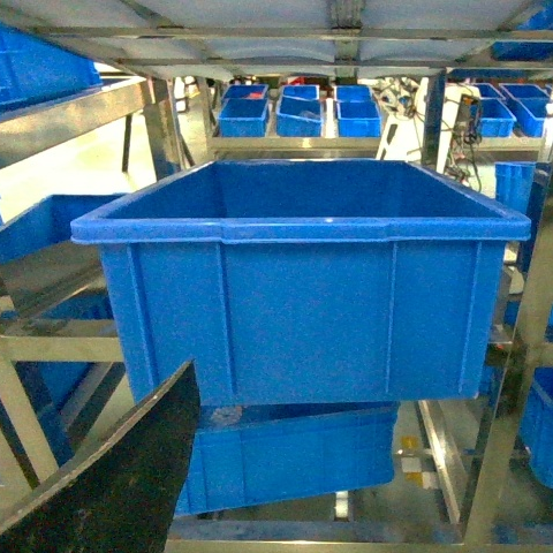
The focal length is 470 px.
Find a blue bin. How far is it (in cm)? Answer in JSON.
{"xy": [297, 289], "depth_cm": 36.7}
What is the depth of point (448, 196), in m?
0.528
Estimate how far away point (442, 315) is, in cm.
38.6
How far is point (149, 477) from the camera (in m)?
0.082
